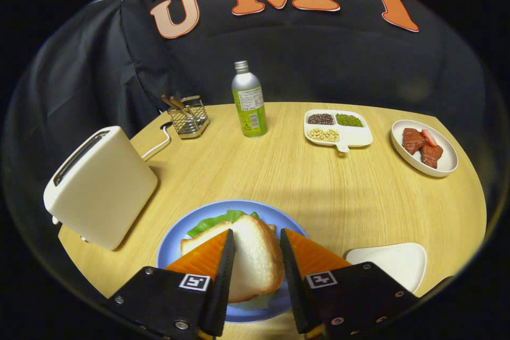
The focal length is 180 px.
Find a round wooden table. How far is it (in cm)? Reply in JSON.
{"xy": [315, 185], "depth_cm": 27.0}
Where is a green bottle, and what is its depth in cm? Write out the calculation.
Position in the image: (249, 103)
Edges: (234, 102), (263, 95)
Span in the image = sqrt((263 - 234)^2 + (102 - 95)^2) = 30 px
Physical span ≈ 6.2 cm
Depth = focal length * physical span / span in the image = 180 * 6.2 / 30 = 37.2 cm
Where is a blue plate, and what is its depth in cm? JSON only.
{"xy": [172, 252], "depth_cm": 17.9}
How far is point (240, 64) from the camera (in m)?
0.30
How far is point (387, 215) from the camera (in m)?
0.19
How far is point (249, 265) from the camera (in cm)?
11.6
